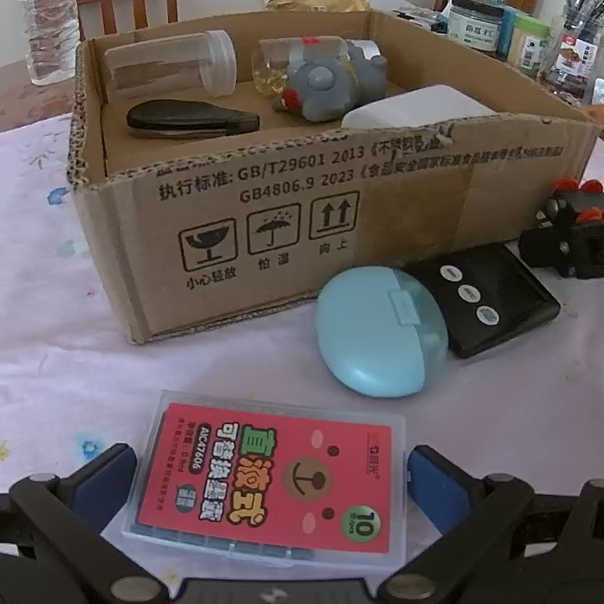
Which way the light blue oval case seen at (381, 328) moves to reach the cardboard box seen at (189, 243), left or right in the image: left.
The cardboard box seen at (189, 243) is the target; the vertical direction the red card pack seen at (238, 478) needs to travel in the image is up.
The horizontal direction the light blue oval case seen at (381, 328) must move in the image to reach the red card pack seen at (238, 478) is left.
